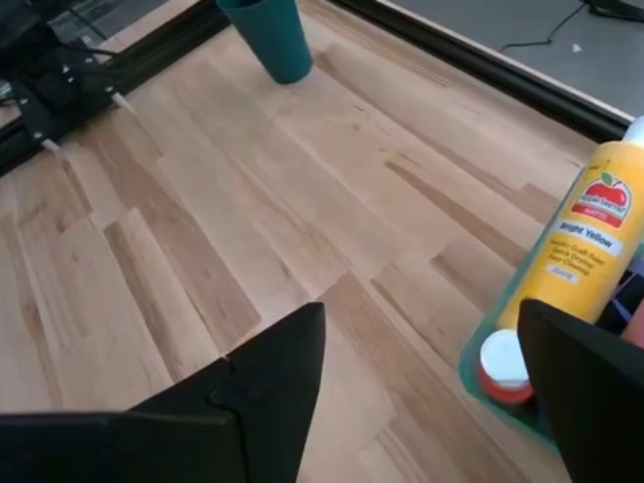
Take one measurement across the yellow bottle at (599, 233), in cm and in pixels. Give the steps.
True size: about 4.6 cm
Opposite edges: (561, 212), (633, 252)
Apparent size = sqrt((633 - 561)^2 + (252 - 212)^2) = 82 px
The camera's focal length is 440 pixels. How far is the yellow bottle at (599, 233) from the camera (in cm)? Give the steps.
Distance = focal length * true size / apparent size = 440 * 4.6 / 82 = 24.7 cm
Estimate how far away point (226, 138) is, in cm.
50.8
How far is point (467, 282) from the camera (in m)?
0.344
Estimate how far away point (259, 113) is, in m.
0.517
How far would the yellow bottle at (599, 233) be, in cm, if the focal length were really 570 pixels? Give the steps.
Distance = focal length * true size / apparent size = 570 * 4.6 / 82 = 32.0 cm
